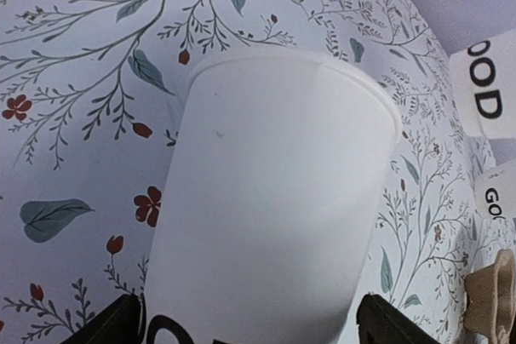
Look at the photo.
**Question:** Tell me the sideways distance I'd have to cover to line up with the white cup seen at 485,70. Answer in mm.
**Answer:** Right 140 mm

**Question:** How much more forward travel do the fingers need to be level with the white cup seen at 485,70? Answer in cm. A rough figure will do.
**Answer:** 8 cm

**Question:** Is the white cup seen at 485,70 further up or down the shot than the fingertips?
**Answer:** Up

